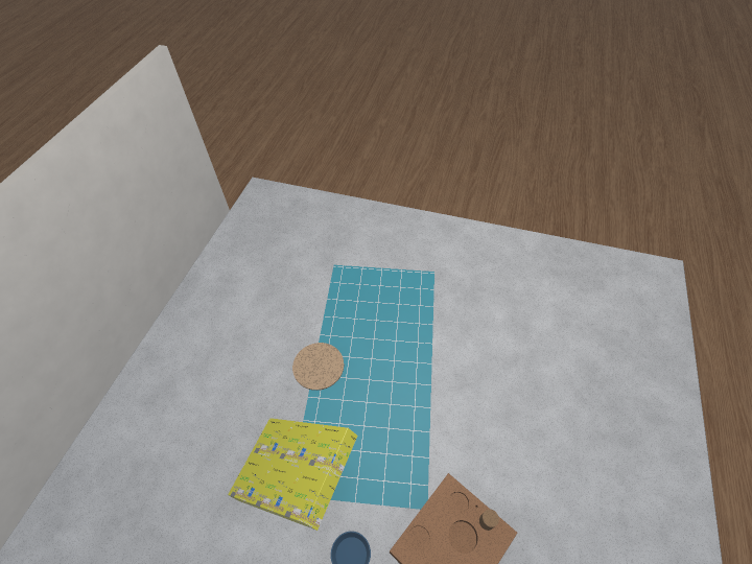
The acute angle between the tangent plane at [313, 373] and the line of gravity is 90 deg.
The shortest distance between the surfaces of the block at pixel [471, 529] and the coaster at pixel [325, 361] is 10.6 inches.
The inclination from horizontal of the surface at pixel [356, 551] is 0 deg.
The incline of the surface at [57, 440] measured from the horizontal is 90 deg.
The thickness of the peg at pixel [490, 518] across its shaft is 1.0 inches.
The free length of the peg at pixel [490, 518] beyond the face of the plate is 1.3 inches.
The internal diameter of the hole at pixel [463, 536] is 1.8 inches.
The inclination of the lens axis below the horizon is 54 deg.
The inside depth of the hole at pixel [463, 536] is 0.5 inches.
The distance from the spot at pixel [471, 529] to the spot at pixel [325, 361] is 15.6 inches.
